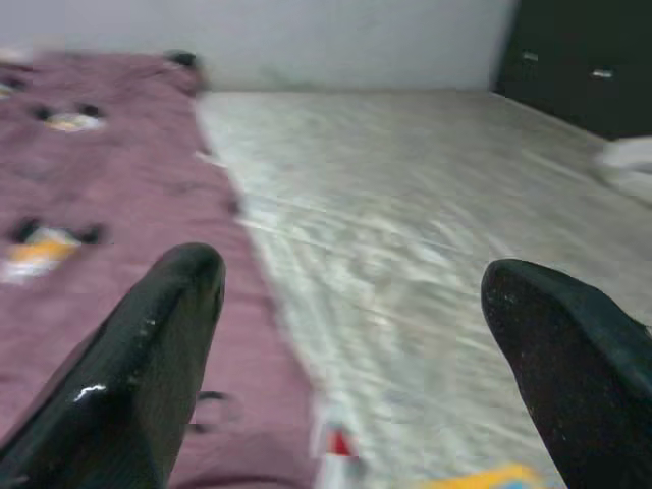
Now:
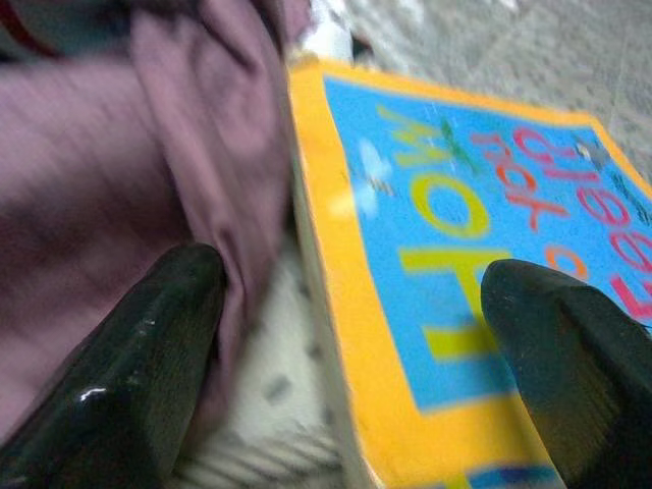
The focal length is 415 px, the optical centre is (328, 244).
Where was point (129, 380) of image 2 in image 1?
on the gripper
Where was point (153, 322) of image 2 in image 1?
on the gripper
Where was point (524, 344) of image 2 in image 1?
on the gripper
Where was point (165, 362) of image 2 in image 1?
on the gripper
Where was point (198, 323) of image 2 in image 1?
on the gripper
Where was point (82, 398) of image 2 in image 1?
on the gripper
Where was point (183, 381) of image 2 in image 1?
on the gripper
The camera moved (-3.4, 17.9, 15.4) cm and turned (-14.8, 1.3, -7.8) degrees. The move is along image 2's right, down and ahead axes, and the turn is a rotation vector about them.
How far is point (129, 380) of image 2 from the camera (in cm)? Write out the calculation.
In image 1: it moves with the camera, so can't triangulate
Depth by eye ≈ 5.7 cm
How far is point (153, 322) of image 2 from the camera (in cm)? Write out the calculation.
In image 1: it moves with the camera, so can't triangulate
Depth by eye ≈ 6.4 cm
